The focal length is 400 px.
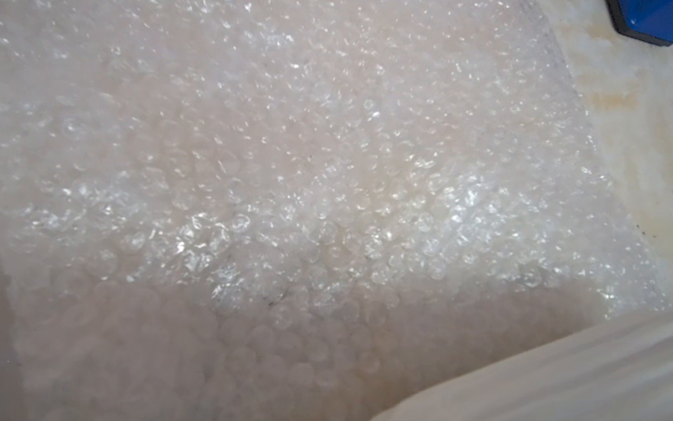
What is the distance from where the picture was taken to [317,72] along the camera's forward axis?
0.185m

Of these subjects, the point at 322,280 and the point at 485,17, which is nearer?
the point at 322,280

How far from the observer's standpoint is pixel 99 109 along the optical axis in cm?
13.7

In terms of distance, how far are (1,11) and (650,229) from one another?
345 millimetres

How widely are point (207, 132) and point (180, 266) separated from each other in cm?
5.1

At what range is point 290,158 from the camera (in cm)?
16.6

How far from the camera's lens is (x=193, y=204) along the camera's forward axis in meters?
0.142

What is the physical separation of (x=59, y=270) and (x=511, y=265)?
19.3 cm

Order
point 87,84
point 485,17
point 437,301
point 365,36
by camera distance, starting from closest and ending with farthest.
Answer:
point 87,84 → point 437,301 → point 365,36 → point 485,17

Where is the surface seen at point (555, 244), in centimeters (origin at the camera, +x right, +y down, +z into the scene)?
(11.3, 1.8, 22.1)

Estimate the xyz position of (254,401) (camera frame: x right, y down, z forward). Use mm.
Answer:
(-29, 62, 131)

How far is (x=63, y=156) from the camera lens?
12.8cm

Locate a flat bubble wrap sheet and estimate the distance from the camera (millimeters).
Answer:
(277, 135), 166 millimeters

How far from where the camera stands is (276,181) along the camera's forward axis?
0.160m

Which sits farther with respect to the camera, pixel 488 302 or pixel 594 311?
pixel 594 311

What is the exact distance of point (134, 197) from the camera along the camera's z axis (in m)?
0.134

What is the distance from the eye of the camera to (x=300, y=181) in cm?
16.4
